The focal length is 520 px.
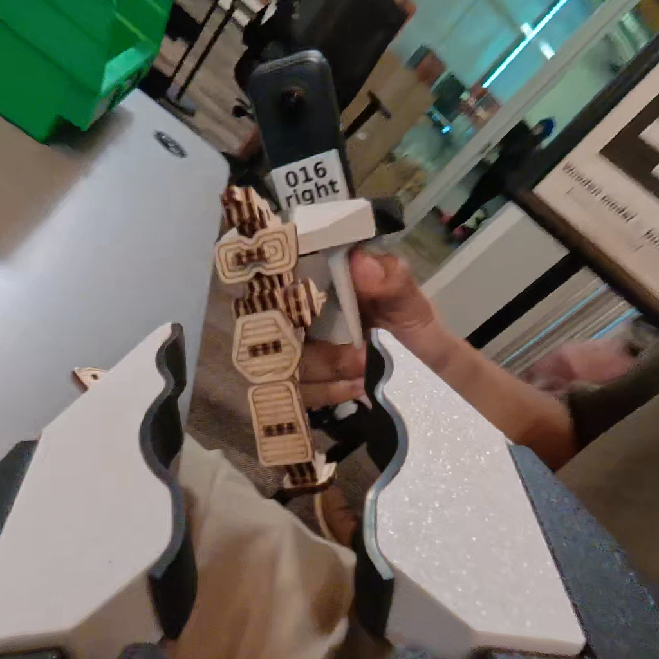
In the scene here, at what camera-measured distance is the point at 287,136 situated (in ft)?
0.98

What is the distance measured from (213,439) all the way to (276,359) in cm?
129.0

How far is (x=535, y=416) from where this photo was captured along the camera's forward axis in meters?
0.36

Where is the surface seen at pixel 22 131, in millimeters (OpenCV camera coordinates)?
(-197, -125, 330)

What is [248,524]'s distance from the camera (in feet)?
1.03

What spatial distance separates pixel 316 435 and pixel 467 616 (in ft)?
5.10

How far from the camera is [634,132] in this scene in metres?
0.62

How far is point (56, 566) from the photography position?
0.06 m

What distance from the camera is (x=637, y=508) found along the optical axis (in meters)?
0.24

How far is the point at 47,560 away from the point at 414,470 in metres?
0.06

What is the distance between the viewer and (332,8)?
231.4cm

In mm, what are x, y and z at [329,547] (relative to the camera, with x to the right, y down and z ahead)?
(-1, 163, 372)

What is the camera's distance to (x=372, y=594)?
73 mm

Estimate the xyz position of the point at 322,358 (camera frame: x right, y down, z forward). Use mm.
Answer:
(-4, 16, 254)

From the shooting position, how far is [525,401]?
0.36 metres
